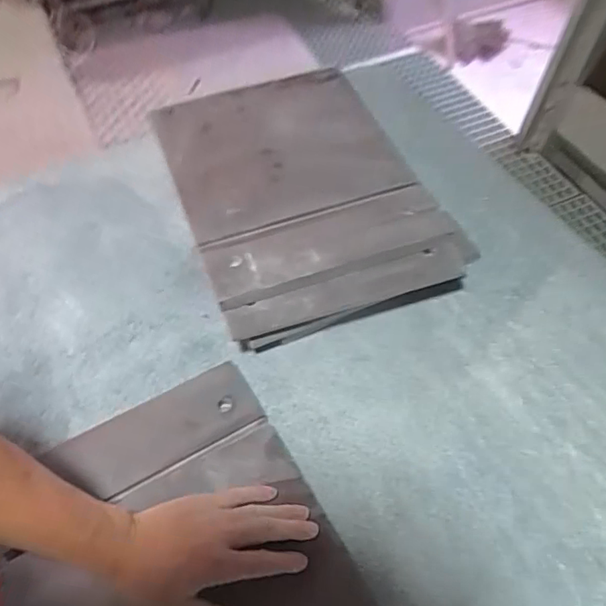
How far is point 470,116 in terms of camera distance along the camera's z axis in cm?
220.0

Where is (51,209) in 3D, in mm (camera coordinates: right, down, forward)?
(-383, -140, 804)

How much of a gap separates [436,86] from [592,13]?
2.589ft

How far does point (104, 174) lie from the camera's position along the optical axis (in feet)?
2.79

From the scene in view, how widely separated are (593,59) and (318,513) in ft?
5.93

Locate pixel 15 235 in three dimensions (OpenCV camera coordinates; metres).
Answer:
(-0.420, -0.097, 0.766)

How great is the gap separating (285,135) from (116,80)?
6.830 feet

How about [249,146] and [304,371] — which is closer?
[304,371]

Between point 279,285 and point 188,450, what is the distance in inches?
8.14

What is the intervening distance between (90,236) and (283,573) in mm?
538

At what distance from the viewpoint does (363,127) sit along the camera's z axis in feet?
2.49

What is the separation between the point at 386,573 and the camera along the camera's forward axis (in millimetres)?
499

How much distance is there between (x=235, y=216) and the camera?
26.55 inches

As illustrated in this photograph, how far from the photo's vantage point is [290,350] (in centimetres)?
64.3

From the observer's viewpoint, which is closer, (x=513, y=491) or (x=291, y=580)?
(x=291, y=580)

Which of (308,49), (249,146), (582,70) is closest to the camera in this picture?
(249,146)

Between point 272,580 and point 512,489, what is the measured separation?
267 millimetres

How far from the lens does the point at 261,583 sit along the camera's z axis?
458mm

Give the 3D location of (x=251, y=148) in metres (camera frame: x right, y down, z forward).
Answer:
(-0.071, -0.207, 0.737)

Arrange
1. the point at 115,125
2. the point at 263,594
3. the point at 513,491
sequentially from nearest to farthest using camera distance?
the point at 263,594 < the point at 513,491 < the point at 115,125

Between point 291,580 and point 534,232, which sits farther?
point 534,232

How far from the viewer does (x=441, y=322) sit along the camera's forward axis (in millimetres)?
664

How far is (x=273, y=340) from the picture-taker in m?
0.63
